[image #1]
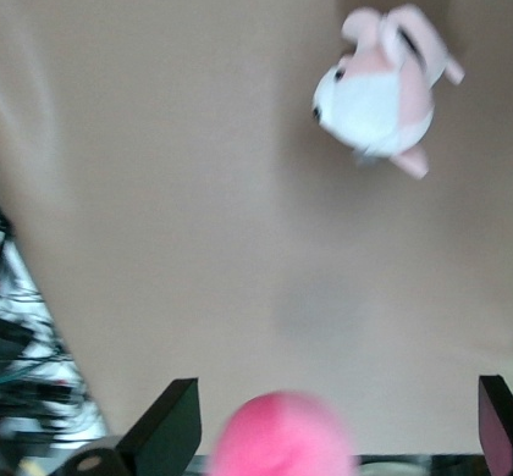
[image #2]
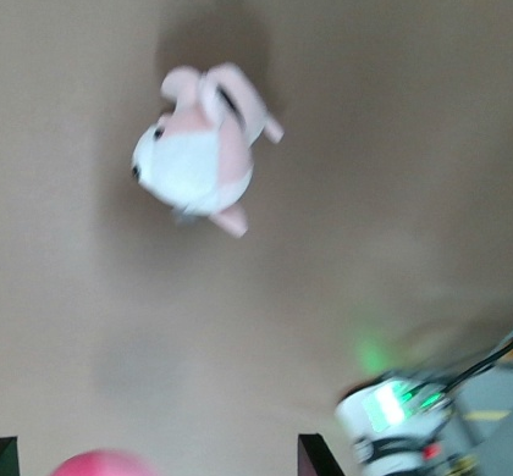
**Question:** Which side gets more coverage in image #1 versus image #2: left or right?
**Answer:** left

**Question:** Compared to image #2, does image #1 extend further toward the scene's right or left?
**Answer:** left

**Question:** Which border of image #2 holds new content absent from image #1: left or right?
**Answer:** right

